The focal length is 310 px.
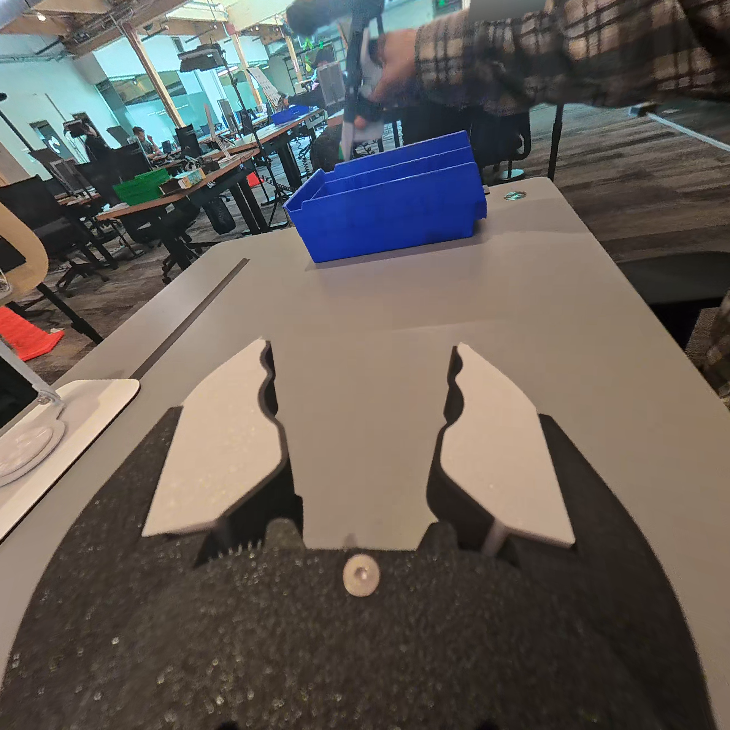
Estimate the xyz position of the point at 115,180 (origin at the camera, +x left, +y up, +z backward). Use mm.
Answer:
(2152, 1597, -2644)

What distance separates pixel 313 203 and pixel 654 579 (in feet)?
1.641

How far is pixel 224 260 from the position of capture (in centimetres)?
67.8

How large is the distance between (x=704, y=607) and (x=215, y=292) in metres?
0.647

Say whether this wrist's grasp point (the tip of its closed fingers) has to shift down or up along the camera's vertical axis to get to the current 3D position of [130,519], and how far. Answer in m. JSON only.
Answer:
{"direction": "down", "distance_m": 0.040}

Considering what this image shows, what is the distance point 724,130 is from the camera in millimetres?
2205

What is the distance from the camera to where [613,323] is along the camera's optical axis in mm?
277

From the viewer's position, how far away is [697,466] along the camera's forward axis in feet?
0.602

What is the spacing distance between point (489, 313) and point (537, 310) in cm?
4.6

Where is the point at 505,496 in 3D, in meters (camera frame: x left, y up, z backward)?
(-0.030, -0.028, -0.066)

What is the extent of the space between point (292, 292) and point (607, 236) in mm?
1961

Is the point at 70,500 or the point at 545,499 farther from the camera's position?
the point at 70,500

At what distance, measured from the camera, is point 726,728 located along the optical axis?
4.70 inches

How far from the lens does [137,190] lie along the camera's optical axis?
1.956 meters

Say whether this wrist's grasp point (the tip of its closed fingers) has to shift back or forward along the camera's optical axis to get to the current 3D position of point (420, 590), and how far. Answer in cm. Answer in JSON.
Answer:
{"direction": "back", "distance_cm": 9.6}

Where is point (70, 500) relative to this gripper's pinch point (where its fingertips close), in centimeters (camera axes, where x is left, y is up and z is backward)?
(27.6, -13.7, -14.4)

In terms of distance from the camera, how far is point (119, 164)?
270.3 cm

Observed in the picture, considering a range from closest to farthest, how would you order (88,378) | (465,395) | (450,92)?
1. (465,395)
2. (450,92)
3. (88,378)

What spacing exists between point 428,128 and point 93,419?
179.5cm

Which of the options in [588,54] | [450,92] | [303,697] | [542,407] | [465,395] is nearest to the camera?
[303,697]

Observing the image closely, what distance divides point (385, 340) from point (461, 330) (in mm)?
81

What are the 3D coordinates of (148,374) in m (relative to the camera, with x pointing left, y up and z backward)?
(0.293, -0.013, -0.414)

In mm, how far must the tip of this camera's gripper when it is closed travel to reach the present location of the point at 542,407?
171

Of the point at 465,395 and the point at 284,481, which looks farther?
the point at 465,395

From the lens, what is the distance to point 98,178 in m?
2.516

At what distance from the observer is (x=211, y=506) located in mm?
63

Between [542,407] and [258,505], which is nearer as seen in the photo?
[258,505]
